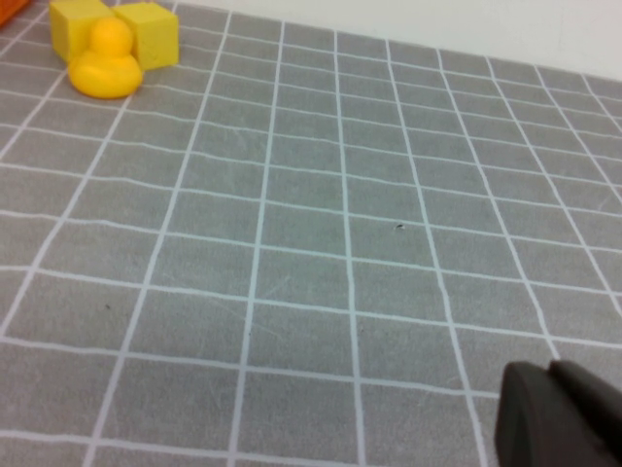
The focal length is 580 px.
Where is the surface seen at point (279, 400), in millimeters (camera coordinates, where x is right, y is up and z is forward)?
(-11, -62, 239)

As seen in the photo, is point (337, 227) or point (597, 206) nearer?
point (337, 227)

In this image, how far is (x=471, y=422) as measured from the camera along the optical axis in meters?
0.25

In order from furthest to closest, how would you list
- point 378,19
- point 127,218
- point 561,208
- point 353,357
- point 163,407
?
1. point 378,19
2. point 561,208
3. point 127,218
4. point 353,357
5. point 163,407

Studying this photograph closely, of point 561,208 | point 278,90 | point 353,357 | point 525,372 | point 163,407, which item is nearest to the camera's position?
point 525,372

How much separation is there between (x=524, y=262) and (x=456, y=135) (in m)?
0.14

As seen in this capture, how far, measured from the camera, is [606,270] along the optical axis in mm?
346

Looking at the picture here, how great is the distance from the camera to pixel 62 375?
23.2cm

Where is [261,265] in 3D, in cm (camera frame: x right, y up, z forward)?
(-2.3, -0.8, 30.0)

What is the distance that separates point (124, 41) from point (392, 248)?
233 millimetres

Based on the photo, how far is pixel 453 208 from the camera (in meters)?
0.37

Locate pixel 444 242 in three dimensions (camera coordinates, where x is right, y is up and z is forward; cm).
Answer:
(8.1, 0.4, 34.2)

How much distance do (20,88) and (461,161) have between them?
0.31m

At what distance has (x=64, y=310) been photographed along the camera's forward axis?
0.26 metres

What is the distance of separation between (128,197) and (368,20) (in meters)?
0.34

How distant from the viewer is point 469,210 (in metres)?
0.37

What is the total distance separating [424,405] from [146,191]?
191 millimetres

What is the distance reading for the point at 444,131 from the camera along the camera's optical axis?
1.475 feet

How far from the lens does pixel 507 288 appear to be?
0.32 meters

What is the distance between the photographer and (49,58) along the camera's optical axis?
0.43m

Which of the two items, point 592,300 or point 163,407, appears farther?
point 592,300

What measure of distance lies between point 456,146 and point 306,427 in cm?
27.5
